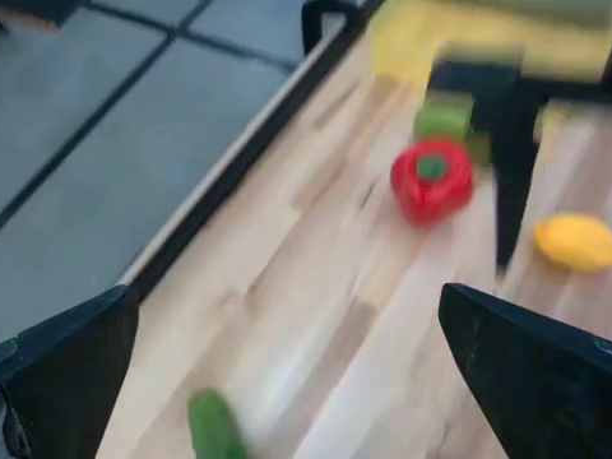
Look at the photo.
**To close the gap between the glossy red pepper seen at (430, 174) and the lemon by moving only the lemon, which way should the arm slide it in the image, right or left?**
left

**If this photo were printed across a two-page spread, which page would the lemon be on, right or left?**
right

